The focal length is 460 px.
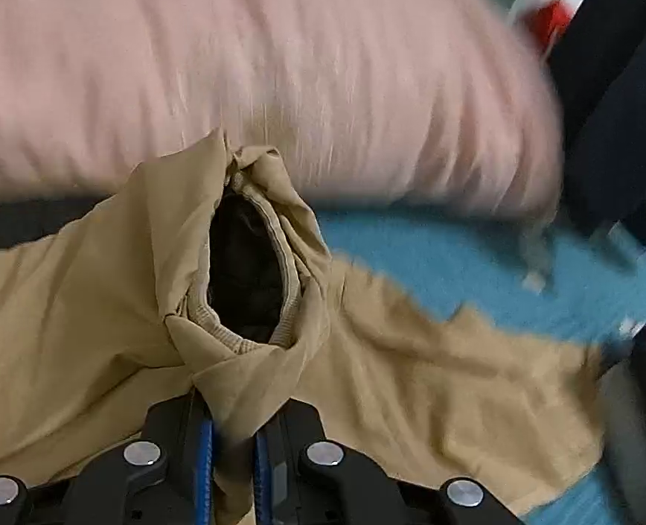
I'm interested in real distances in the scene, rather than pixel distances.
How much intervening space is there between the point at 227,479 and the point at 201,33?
0.680 feet

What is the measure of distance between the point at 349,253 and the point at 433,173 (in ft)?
0.30

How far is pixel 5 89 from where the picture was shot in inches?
6.45

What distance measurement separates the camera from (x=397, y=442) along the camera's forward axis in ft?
0.85

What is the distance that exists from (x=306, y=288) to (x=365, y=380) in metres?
0.18

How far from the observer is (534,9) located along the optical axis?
1097 millimetres

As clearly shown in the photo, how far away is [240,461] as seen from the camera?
3.56 inches

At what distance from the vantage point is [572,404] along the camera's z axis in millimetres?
381

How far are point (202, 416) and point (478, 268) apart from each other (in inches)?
16.22

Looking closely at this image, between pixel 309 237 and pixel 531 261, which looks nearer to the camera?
pixel 309 237

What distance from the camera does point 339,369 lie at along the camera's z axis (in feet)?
0.91

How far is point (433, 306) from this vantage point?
0.38m

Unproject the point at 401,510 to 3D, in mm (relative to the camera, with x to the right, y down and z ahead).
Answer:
(15, 40, 67)

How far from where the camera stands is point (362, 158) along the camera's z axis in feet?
0.99

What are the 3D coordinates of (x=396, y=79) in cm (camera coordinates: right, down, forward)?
(5.1, -11.6, 27.6)

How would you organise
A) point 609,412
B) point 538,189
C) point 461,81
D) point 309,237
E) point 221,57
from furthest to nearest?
point 538,189
point 609,412
point 461,81
point 221,57
point 309,237

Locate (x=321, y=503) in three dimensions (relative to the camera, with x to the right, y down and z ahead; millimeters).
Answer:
(1, 42, 73)

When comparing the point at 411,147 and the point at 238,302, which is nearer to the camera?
the point at 238,302

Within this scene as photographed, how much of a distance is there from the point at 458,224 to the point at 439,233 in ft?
0.15

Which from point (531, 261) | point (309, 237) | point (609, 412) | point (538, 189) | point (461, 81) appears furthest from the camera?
point (531, 261)

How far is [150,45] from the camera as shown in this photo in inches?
7.79

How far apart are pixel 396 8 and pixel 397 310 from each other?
0.665ft

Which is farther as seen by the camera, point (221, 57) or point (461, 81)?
point (461, 81)
